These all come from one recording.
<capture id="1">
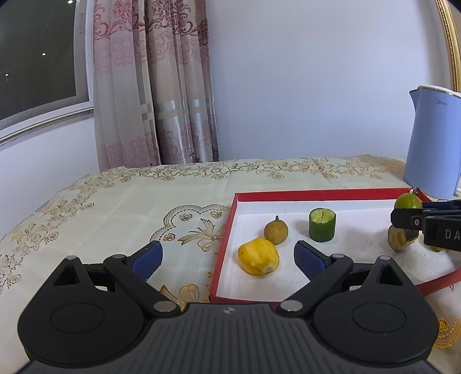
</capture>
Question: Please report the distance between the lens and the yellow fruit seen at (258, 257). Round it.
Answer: Somewhere near 21 centimetres.

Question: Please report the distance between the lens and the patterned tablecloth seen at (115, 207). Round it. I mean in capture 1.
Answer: The camera is 38 centimetres from the patterned tablecloth seen at (115, 207).

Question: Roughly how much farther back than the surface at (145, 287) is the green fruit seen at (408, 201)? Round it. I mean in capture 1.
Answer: Roughly 8 centimetres.

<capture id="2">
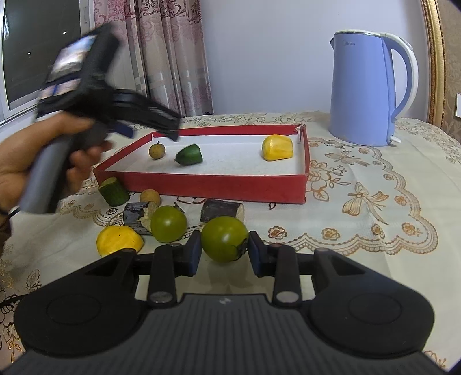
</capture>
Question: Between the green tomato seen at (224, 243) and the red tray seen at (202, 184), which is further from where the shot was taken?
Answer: That would be the red tray.

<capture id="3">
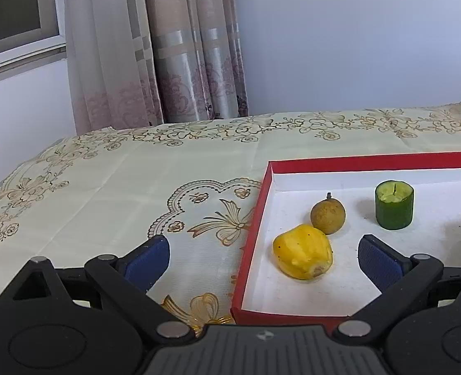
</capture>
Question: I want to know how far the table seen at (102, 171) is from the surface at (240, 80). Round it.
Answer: My estimate is 93 centimetres.

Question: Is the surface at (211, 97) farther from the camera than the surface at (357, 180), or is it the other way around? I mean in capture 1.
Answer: The surface at (211, 97), it's more distant.

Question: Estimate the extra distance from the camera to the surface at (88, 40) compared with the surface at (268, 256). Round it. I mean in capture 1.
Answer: 40 centimetres.

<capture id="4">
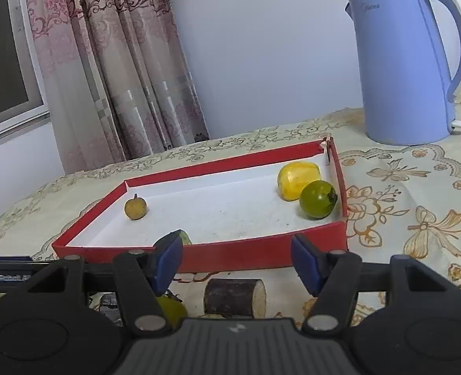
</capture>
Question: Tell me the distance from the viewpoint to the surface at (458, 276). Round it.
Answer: 15 centimetres, roughly.

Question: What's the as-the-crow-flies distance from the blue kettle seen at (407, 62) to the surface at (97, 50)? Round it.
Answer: Approximately 100 centimetres.

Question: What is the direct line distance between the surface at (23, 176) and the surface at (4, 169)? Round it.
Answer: The distance is about 8 centimetres.

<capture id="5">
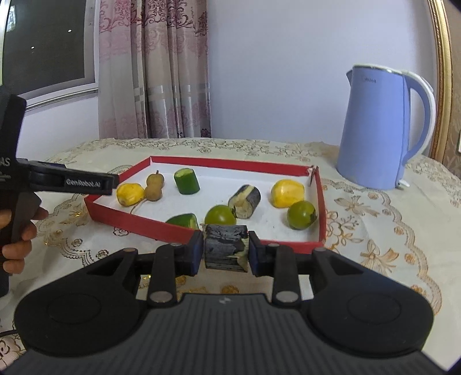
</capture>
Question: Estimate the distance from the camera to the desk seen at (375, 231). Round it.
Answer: Roughly 23 centimetres from the viewpoint.

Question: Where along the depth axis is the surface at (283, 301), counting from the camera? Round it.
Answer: I'd estimate 5 centimetres.

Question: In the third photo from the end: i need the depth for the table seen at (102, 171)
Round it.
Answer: The depth is 45 centimetres.

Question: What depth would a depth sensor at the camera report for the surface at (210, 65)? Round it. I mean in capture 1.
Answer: That's 112 centimetres.

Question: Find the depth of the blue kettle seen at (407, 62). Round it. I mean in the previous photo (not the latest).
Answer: The blue kettle seen at (407, 62) sits about 32 centimetres away.

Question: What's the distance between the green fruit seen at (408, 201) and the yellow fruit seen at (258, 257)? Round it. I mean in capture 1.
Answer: Close to 16 centimetres.

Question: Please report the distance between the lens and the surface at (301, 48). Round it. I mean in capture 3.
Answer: It's roughly 108 centimetres from the lens.

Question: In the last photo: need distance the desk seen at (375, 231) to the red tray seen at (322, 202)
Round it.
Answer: About 9 centimetres.

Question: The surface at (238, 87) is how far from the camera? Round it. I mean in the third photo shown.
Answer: I'd say 125 centimetres.

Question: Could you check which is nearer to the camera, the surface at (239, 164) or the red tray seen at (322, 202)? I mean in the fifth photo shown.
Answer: I'd say the red tray seen at (322, 202).

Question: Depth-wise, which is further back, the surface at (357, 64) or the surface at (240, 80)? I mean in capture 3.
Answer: The farther one is the surface at (240, 80).

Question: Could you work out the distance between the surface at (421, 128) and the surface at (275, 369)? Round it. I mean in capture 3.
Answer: Best guess: 48 centimetres.

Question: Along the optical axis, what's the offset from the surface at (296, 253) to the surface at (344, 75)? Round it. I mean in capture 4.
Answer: It's 89 centimetres deeper.

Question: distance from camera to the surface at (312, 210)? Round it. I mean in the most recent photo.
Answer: Somewhere near 24 centimetres.

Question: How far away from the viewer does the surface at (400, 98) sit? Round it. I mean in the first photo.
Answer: About 74 centimetres from the camera.

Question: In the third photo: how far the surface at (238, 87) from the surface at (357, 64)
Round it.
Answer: Roughly 50 centimetres in a straight line.

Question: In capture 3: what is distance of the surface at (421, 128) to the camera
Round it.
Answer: That's 42 centimetres.

